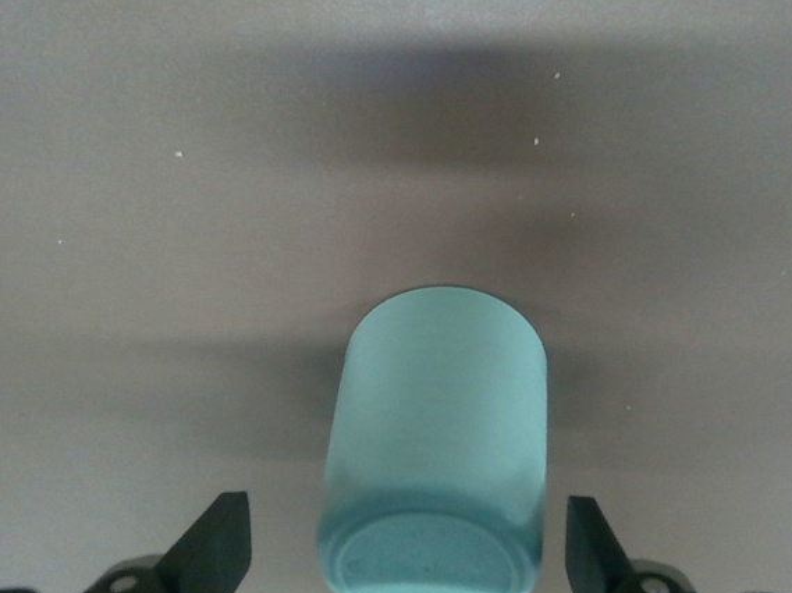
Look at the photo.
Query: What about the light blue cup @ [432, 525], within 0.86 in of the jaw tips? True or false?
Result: False
